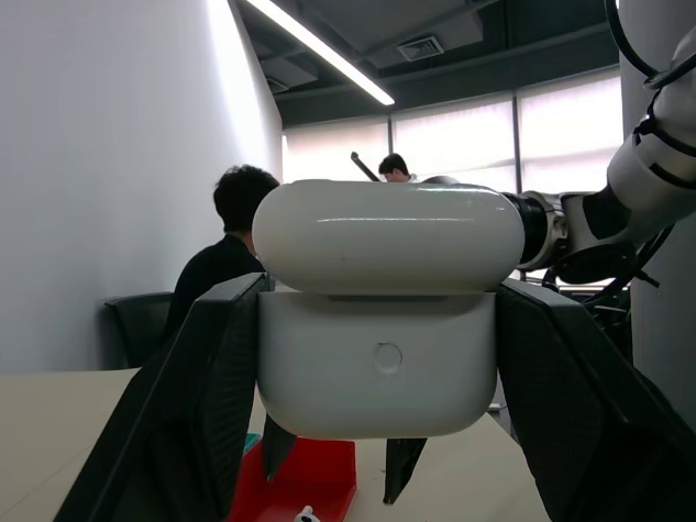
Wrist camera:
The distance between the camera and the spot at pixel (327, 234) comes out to 7.7 cm.
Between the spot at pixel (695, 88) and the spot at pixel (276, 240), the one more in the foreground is the spot at pixel (276, 240).
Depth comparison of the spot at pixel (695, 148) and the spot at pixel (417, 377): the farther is the spot at pixel (695, 148).
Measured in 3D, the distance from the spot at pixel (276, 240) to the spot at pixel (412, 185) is 2.8 cm.
